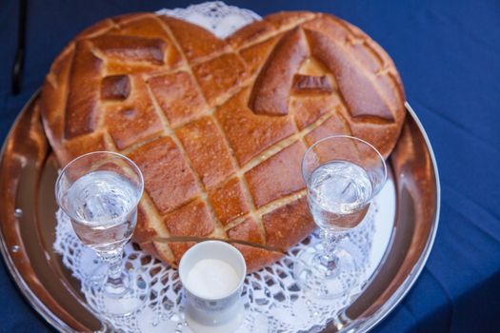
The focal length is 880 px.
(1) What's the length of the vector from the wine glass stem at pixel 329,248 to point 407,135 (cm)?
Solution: about 14.3 cm
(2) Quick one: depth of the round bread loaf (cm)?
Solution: about 72.5 cm
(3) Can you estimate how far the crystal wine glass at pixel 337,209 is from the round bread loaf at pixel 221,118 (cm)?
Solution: about 14.5 cm
